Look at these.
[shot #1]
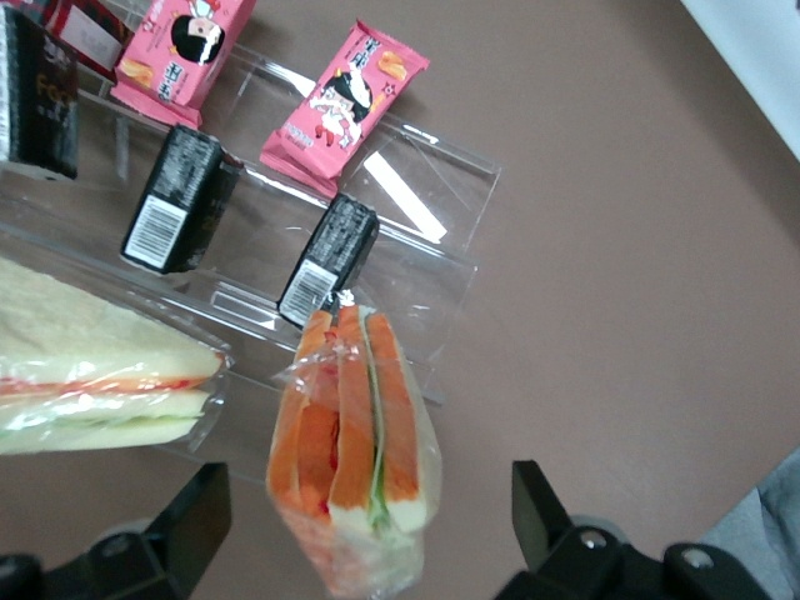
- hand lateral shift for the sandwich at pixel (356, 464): 0.6 cm to the left
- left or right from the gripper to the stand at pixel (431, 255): right
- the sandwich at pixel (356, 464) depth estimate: 15.7 cm
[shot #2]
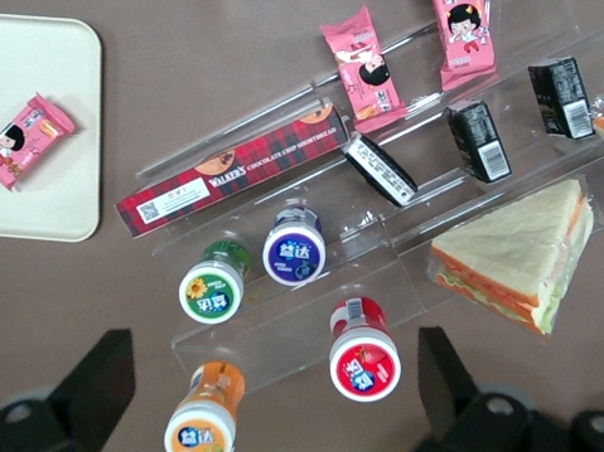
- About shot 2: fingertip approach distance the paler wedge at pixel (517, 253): 21.2 cm
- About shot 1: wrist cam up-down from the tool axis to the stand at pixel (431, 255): 5.9 cm up
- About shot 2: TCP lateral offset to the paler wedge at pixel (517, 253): 16.6 cm to the right
